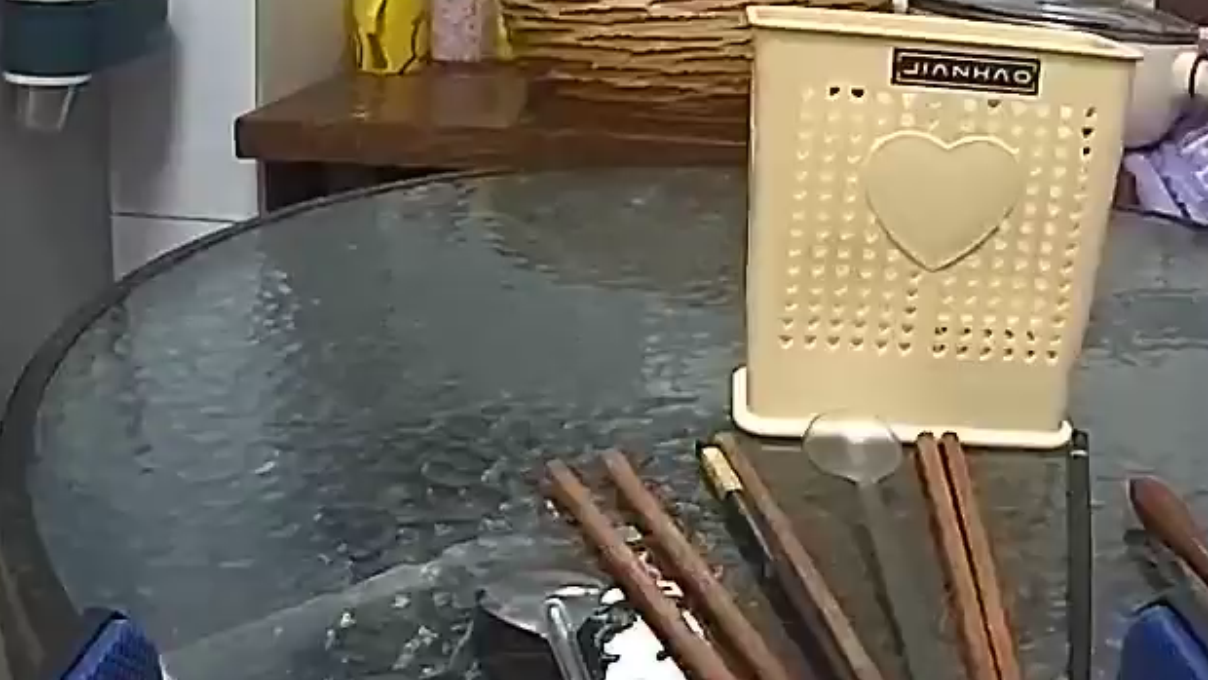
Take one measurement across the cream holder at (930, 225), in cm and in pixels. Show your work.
Real span ≈ 13.4 cm
Edges: (748, 221), (1104, 235)
Span in pixels = √((1104 − 748)² + (235 − 221)²) = 356 px
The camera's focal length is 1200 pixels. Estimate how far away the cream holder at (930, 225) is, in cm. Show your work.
Depth = focal length × real span / span in pixels = 1200 × 13.4 / 356 = 45.2 cm
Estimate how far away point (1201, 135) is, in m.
0.991
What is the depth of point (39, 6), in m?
0.853
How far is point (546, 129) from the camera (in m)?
1.029
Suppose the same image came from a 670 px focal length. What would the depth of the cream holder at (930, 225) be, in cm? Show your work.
Depth = focal length × real span / span in pixels = 670 × 13.4 / 356 = 25.2 cm
